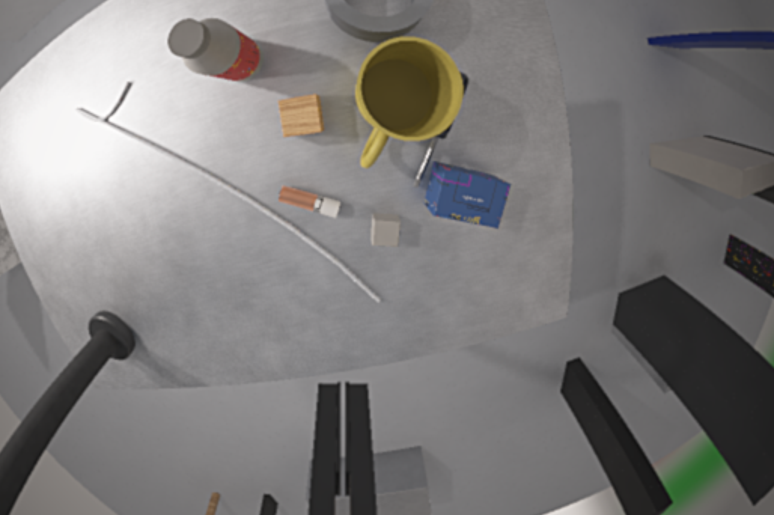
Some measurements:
the battery at <309, 201> range from camera (cm) ... 35.7
distance from fingertips to the mug at <407, 92> (cm) ... 31.2
depth at the cube at <301, 115> (cm) ... 30.5
fingertips → the box at <466, 195> (cm) ... 26.9
forward distance from the jaw tips along the gripper's pointing direction to the bottle at <216, 48> (cm) ... 18.6
sideways alignment to the bottle at <216, 48> (cm; count right as positive) ... -9.7
left or right from the jaws to the battery at <309, 201> ... left
